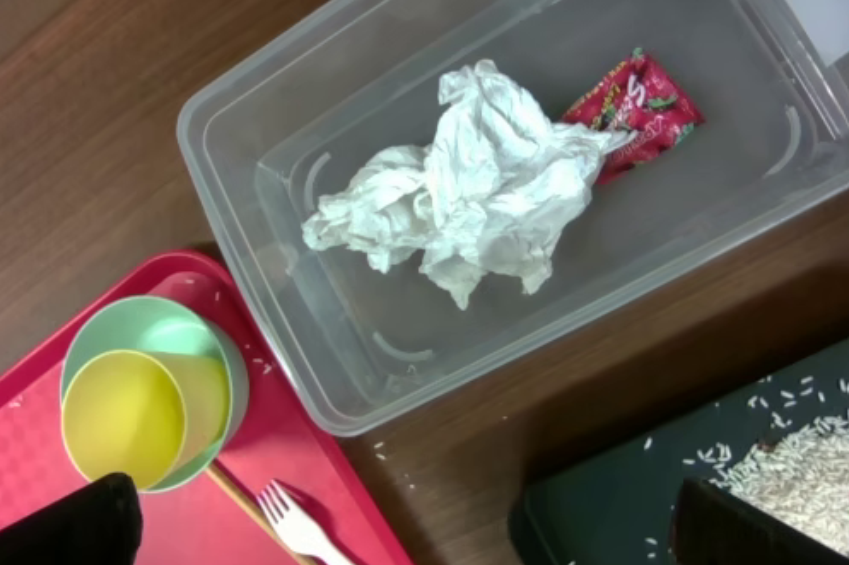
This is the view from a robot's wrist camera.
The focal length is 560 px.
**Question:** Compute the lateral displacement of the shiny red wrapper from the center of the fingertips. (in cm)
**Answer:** Right by 12.9 centimeters.

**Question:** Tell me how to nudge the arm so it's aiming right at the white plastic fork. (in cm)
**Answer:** Left by 6.8 centimeters, down by 21.4 centimeters.

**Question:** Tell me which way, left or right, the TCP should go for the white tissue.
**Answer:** Right.

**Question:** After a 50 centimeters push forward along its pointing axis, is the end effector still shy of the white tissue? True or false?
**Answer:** False.

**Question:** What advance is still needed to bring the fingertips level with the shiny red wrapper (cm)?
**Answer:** 25.4 centimeters.

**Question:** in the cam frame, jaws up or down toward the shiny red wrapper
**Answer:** Up.

